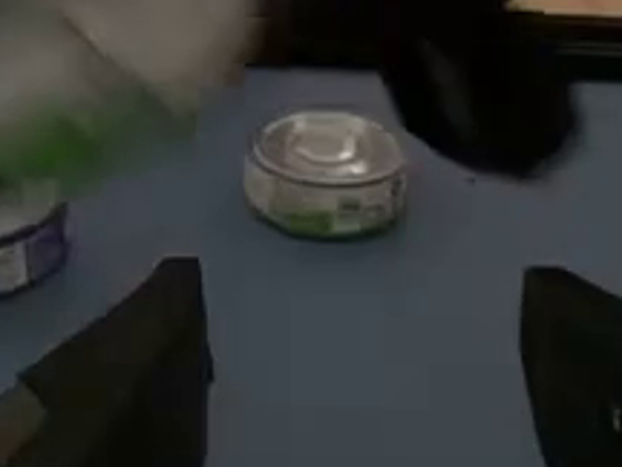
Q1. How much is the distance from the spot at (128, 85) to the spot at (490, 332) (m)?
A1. My estimate is 0.256 m.

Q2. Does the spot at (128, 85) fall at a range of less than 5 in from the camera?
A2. no

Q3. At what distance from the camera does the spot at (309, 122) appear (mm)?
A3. About 477 mm.

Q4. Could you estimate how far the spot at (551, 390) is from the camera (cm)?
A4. 9.9 cm, roughly.

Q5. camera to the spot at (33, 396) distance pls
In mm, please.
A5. About 73 mm from the camera.

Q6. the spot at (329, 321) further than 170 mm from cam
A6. yes

